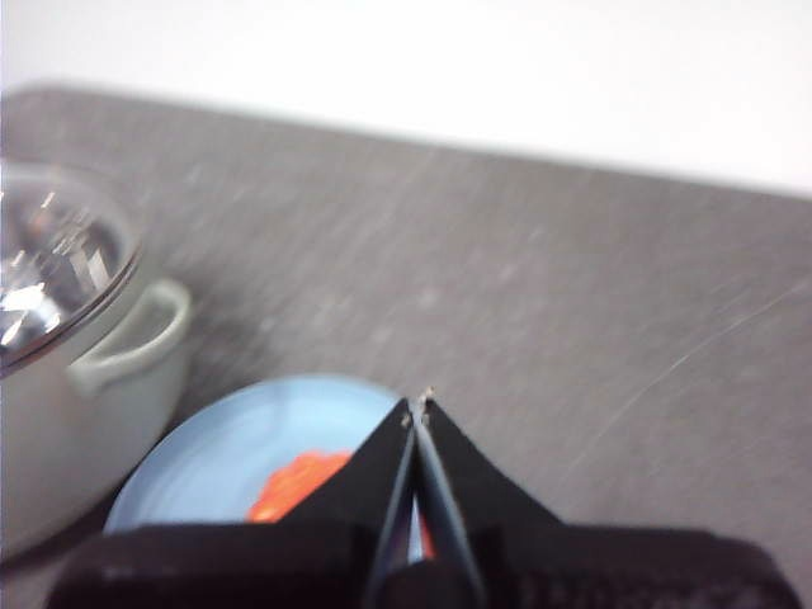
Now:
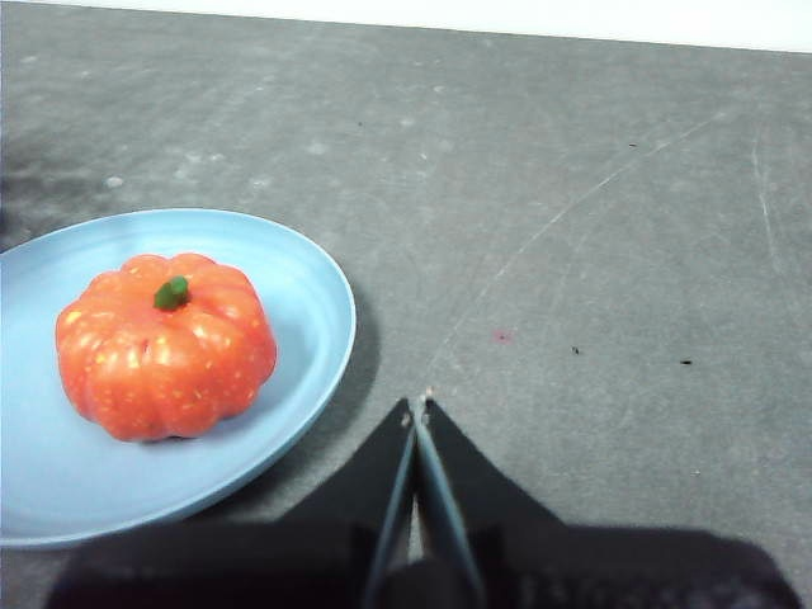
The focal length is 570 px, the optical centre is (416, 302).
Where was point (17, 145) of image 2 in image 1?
[188, 276]
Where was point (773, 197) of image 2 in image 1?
out of view
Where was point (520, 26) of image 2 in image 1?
[617, 159]
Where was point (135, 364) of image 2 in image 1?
hidden
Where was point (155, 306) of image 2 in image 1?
hidden
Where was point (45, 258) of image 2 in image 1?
[222, 414]
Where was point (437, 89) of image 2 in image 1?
[534, 234]
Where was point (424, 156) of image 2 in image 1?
[519, 314]
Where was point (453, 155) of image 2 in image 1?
[546, 316]
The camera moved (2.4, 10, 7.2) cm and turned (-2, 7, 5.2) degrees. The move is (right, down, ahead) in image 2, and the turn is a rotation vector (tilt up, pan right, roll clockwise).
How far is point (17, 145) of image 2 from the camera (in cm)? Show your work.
Same point in image 1: (188, 276)
Lens distortion: small
Corrected for the turn = (188, 276) rotated by (2, -7, -5.2) degrees = (100, 279)
Parallax in y = 279 - 145 = 134 px
Pixels from centre = 279 - 302 = -23 px
Depth = (focal length * move down - pixels from centre * move ahead) / parallax = (570 * 10 - (-23) * 7.2) / 134 = (5700 - (-165.6)) / 134 = 5865.6 / 134 = 43.8 cm
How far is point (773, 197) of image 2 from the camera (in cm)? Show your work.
Same point in image 1: out of view, so can't triangulate
Estimated depth: about 40.1 cm
